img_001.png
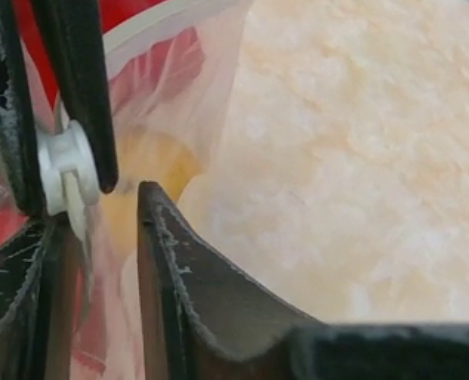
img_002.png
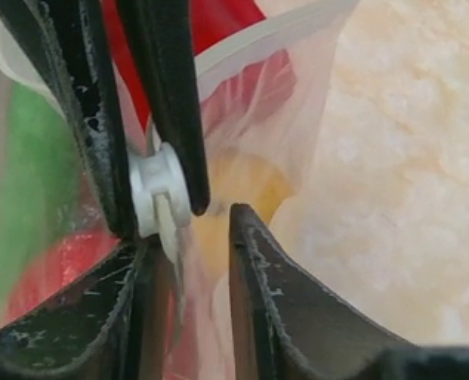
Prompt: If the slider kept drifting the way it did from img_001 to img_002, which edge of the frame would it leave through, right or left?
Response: right

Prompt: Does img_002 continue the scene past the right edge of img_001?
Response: no

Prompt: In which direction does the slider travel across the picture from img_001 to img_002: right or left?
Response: right

